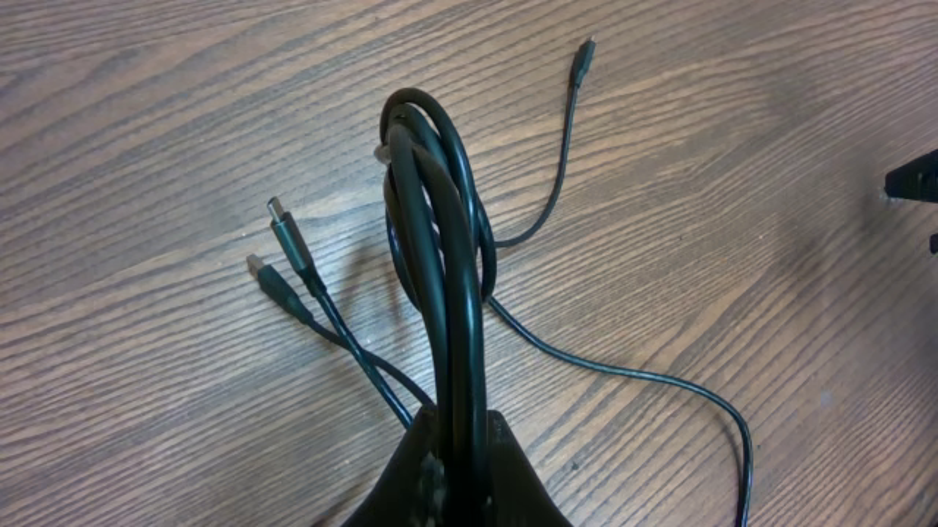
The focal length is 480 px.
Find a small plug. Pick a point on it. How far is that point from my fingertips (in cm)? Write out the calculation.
Where the fingertips would meet: at (465, 432), depth ≈ 9.5 cm
Small plug: at (285, 227), depth ≈ 26.0 cm
Ahead = object depth − fingertip depth = 26.0 − 9.5 = 16.5 cm
Right of the fingertips ≈ -10.0 cm
Down from the fingertips ≈ -5.4 cm
Straight-line distance = √(ahead² + right² + down²) = √(16.5² + (-10.0)² + (-5.4)²) = 20.0 cm
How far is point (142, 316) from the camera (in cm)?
23.4
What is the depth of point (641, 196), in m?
0.33
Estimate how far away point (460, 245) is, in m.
0.08
